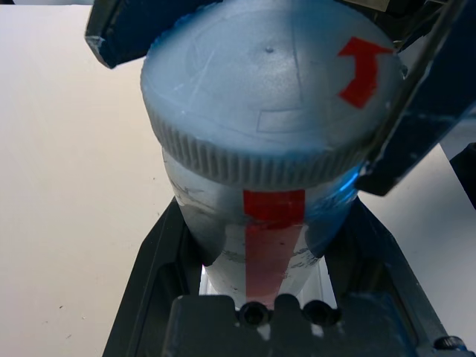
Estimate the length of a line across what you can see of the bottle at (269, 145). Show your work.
Real size ≈ 5.1 cm
Edges: (171, 182), (387, 103)
Apparent size = √((387 − 171)² + (182 − 103)²) = 230 px
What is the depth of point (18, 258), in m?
0.215
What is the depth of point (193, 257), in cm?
9.4
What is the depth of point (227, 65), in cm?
6.3
